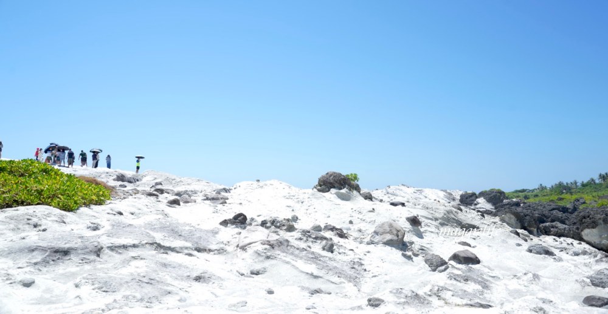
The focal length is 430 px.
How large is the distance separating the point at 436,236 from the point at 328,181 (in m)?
5.24

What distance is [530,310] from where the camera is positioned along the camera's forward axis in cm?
714

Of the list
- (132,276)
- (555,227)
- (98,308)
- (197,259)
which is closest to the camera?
(98,308)

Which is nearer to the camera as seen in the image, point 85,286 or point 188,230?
point 85,286

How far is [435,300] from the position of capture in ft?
24.3

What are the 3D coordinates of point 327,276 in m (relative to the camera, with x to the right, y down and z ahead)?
(0.44, 2.24, 8.12)

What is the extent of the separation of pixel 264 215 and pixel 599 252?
10048mm

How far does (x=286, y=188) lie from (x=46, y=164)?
339 inches

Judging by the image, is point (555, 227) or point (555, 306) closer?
point (555, 306)

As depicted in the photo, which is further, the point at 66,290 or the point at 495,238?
the point at 495,238

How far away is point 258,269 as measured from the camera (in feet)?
25.9

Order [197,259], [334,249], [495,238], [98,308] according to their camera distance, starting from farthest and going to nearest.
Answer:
[495,238], [334,249], [197,259], [98,308]

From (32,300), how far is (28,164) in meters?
9.82

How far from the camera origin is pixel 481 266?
10.1m

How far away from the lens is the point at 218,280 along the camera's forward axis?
7191 mm

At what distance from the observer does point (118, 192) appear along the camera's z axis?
1437 centimetres

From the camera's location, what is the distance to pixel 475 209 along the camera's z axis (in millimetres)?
27281

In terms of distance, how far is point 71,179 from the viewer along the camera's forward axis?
42.3ft

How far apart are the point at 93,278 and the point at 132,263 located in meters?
0.95

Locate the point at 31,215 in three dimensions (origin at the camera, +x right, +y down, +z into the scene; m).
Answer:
(-5.30, 1.14, 8.43)

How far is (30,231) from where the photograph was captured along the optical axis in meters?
7.81

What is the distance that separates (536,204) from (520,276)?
25141mm

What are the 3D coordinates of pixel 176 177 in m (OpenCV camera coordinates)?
(-6.71, 1.06, 22.80)
